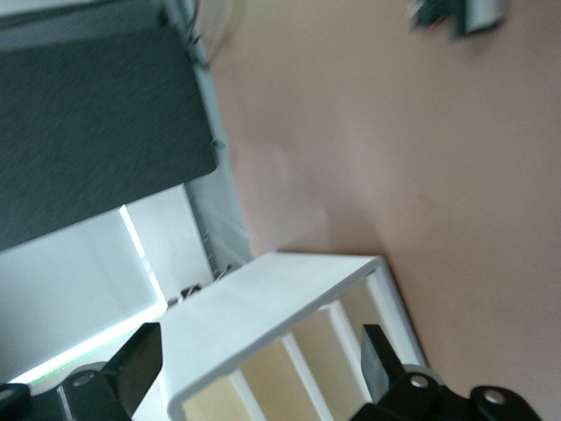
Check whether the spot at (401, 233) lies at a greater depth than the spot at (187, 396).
Yes.
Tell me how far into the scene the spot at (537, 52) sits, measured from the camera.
~8.7 inches.
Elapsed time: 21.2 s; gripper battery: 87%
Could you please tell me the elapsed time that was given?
The elapsed time is 21.2 s.
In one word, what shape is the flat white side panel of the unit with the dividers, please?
Rectangular
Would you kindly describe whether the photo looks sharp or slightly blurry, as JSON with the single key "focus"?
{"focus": "slightly blurry"}
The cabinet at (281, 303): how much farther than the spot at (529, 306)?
~4.7 inches.
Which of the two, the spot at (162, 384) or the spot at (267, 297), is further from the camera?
The spot at (267, 297).
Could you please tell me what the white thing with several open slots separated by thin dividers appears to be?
It appears to be a white shelf or rack unit with divided compartments.
